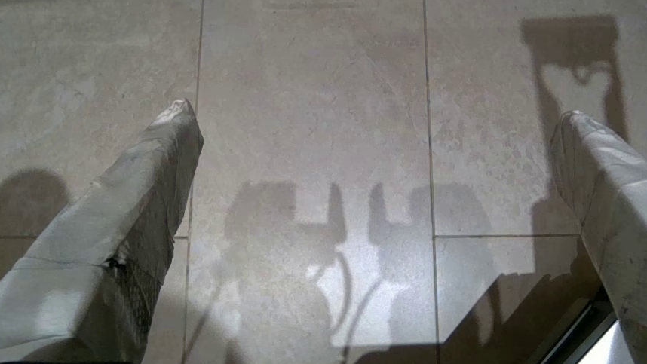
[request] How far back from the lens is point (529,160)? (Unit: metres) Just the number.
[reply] 0.662
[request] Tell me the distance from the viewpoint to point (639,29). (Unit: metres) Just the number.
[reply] 0.676
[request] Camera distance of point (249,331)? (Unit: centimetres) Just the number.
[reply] 64.5
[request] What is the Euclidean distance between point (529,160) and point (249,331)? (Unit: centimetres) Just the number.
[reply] 44.2
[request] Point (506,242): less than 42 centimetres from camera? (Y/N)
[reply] N
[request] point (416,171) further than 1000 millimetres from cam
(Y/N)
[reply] N
